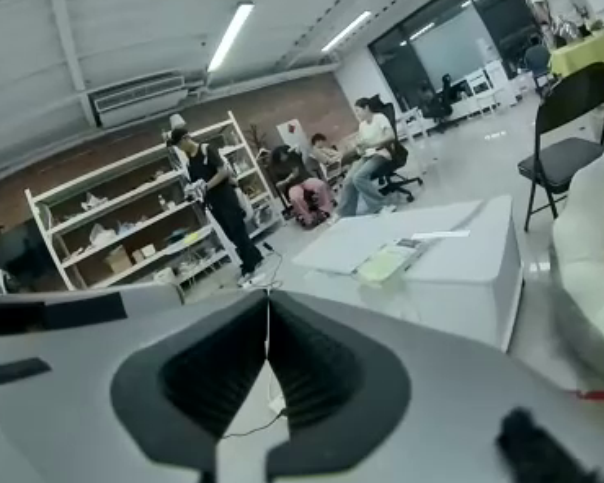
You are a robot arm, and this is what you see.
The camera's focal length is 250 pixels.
Say how far the spot at pixel (353, 74) is from the spot at pixel (332, 170). Answer in m. Digits only. 2.50
I'd like the distance from the camera to the spot at pixel (253, 186). Answer in m. Digits only. 3.83
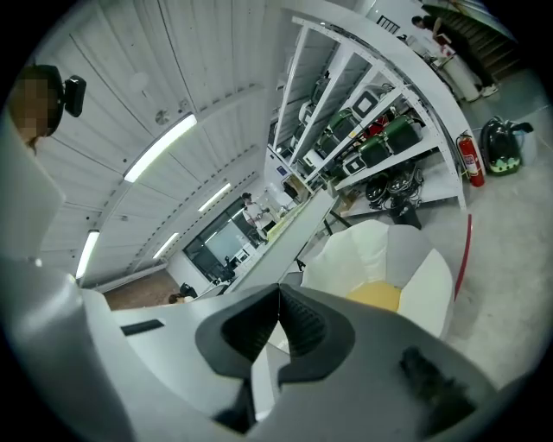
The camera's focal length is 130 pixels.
Say how far the spot at pixel (190, 156) is from the spot at pixel (167, 208). Answer in m. Digits only. 1.59
I'd like the distance from the camera to the spot at pixel (341, 253). Answer in m. Digits only. 0.81
